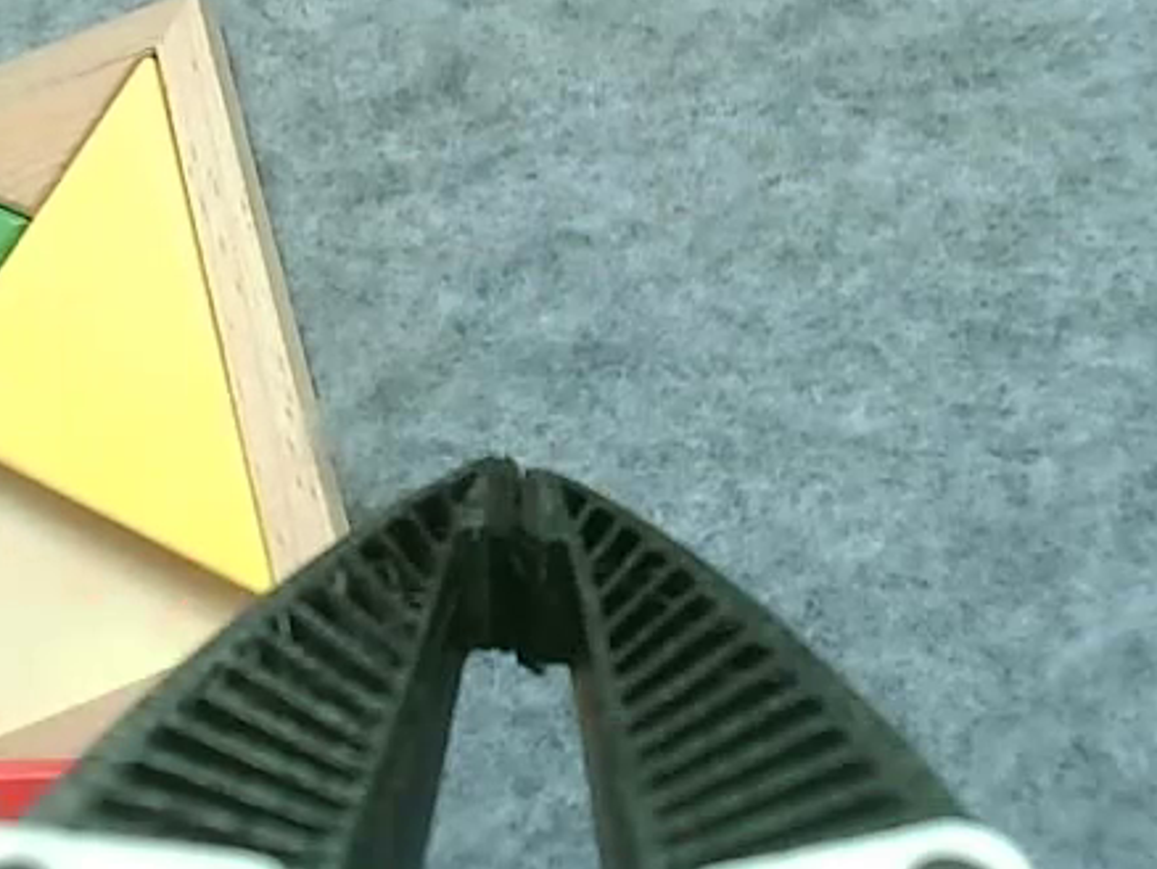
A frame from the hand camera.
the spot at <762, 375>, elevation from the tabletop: 0.0 centimetres
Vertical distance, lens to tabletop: 16.2 centimetres
